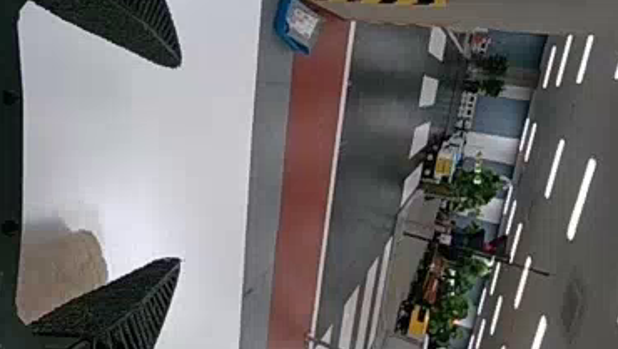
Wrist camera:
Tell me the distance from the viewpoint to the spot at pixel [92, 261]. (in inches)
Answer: 11.8 in
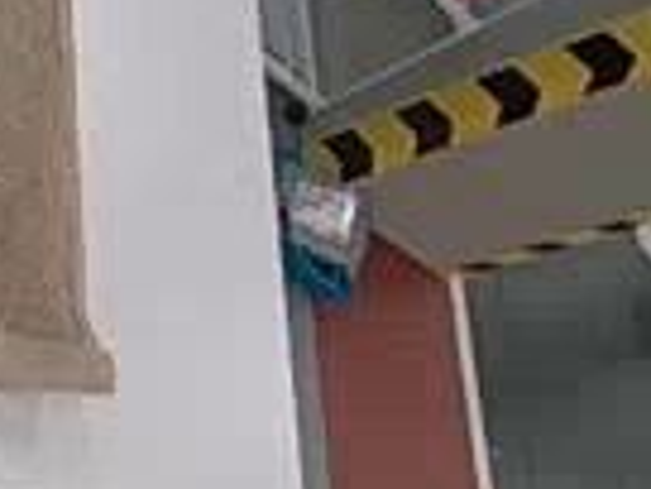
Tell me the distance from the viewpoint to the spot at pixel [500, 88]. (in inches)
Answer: 90.4 in
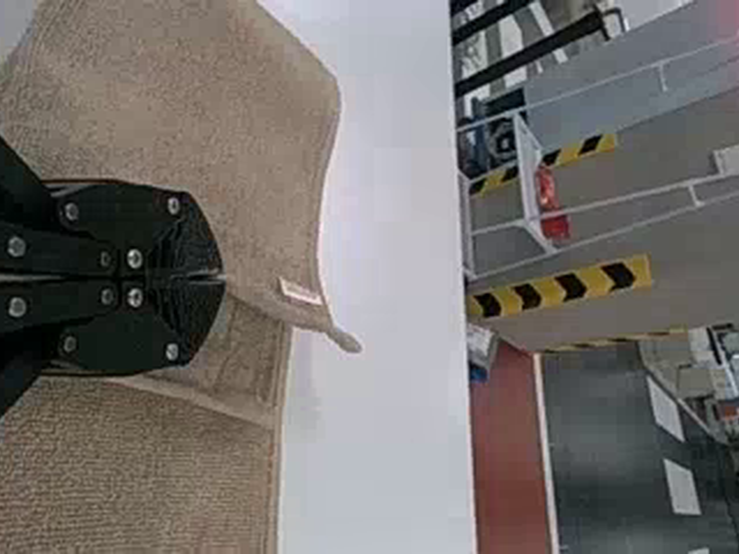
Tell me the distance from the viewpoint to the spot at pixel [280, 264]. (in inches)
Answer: 11.7 in
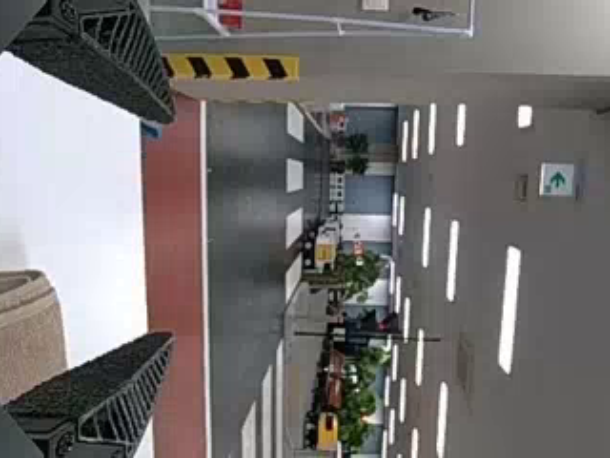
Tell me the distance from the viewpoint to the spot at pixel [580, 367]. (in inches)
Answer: 107.4 in
